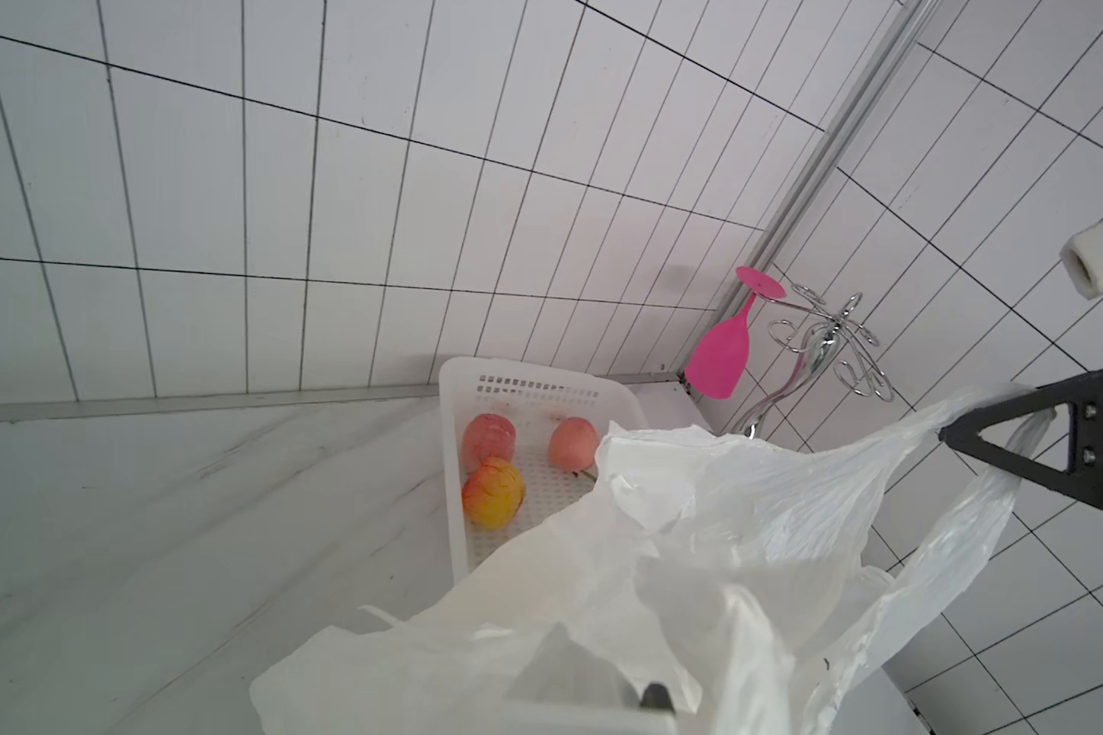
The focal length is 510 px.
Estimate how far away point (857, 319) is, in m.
0.786
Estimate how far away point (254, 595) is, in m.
0.439
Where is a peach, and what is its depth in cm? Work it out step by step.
Position in the image: (575, 438)
Endpoints: (566, 471), (581, 418)
Size in pixels = √((581 - 566)² + (471 - 418)²) = 55 px
Physical size ≈ 6.9 cm
Distance from the camera = focal length · physical size / size in pixels = 510 · 6.9 / 55 = 64.0 cm
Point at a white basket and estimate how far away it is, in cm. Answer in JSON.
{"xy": [529, 393], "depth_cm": 67.2}
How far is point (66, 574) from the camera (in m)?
0.392
